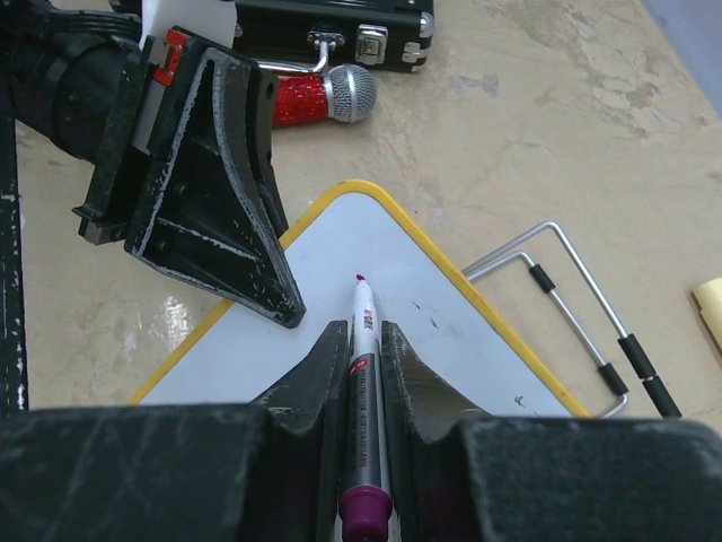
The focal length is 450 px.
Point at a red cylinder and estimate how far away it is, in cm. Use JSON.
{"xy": [301, 102], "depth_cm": 39.1}
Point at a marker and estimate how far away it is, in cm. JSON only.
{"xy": [364, 503], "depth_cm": 8.1}
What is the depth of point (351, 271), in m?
0.205
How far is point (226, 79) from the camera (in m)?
0.175
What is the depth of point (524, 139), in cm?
44.4
